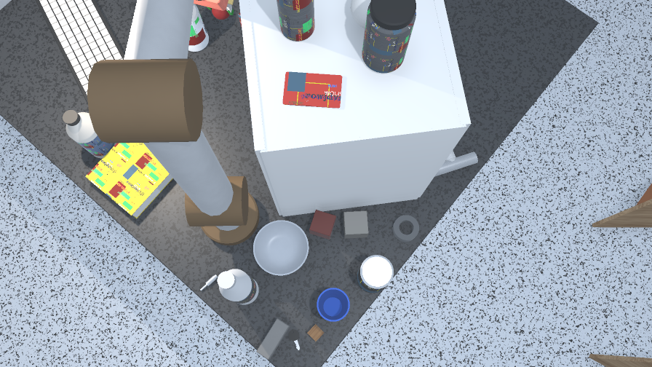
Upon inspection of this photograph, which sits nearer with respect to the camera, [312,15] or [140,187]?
[312,15]

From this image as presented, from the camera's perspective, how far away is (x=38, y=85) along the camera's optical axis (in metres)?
1.290

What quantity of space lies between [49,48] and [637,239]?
6.821 feet

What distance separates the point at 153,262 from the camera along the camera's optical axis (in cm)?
202.8

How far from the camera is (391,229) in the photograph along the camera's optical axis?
119.7 cm

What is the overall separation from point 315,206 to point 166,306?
108.6 centimetres

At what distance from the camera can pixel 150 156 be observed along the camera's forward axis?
1205 millimetres

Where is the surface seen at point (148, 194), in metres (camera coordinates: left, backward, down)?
(0.389, -1.181, 0.025)

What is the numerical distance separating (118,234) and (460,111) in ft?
5.354

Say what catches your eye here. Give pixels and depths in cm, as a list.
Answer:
- cup (333,304): 114.8 cm
- card (312,89): 80.7 cm
- cube (322,224): 115.2 cm

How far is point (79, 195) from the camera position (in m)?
2.098

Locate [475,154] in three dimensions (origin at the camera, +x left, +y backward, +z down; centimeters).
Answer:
(-33.8, -121.8, -6.7)

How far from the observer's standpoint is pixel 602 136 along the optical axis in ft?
7.117

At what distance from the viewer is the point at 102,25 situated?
51.75 inches

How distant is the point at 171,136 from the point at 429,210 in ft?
2.369

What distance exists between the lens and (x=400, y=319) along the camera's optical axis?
6.477 ft

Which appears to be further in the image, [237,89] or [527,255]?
[527,255]

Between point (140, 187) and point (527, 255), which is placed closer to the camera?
point (140, 187)
